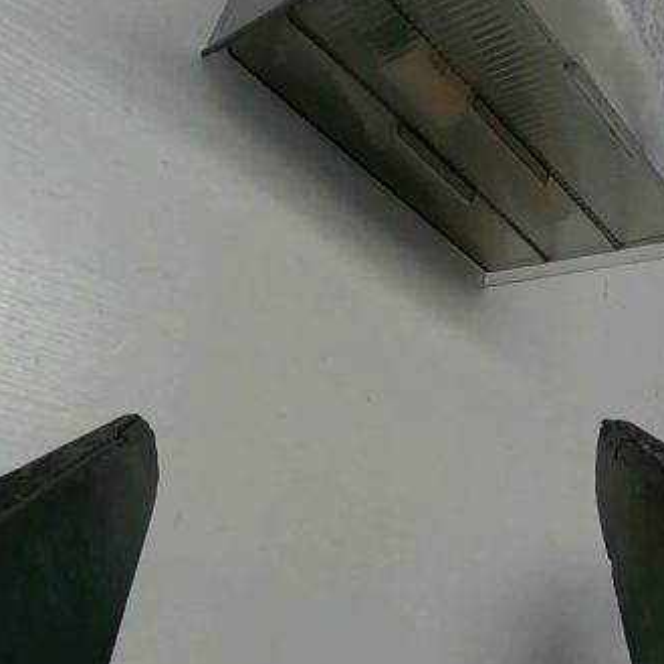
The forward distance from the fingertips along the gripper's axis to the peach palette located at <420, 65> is 255 mm.
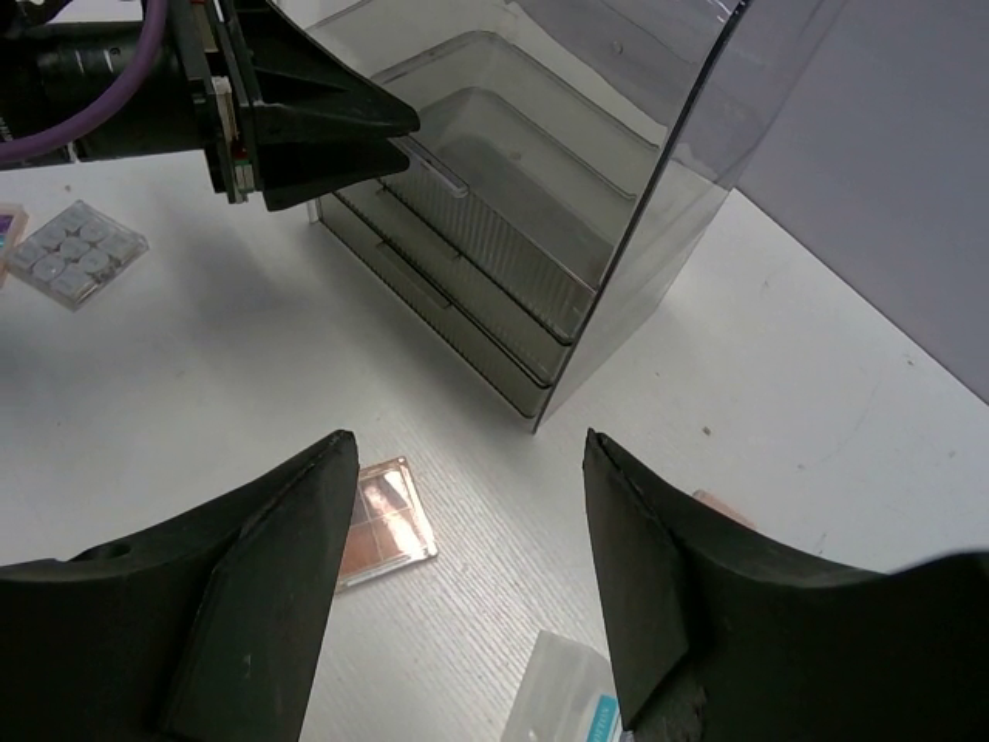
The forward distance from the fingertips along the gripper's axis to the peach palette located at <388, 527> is 86 mm.
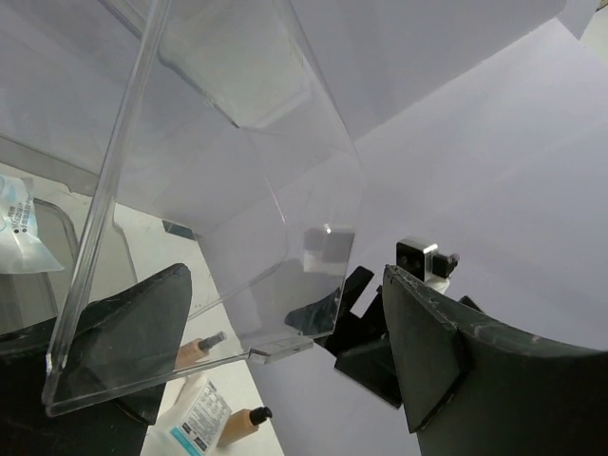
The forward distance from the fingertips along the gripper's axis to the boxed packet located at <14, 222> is 101 mm.
